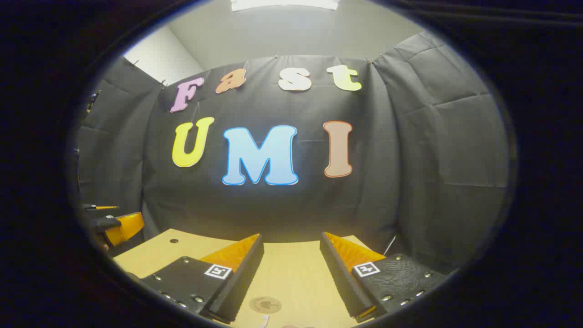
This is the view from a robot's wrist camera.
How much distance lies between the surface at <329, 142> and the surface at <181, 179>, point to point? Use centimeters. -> Approximately 77.1 cm.
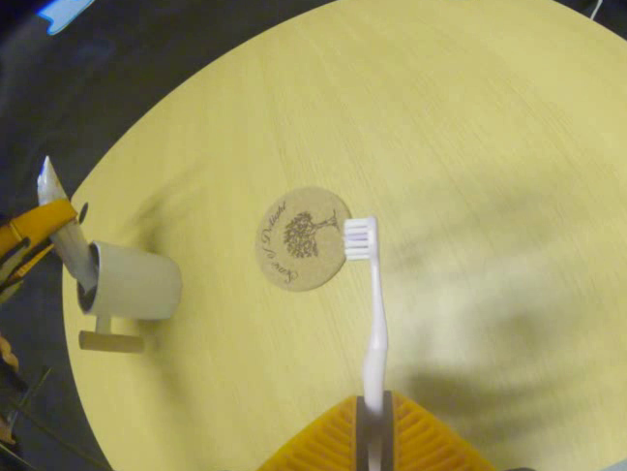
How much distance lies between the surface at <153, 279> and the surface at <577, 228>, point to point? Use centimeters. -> Approximately 38.2 cm.
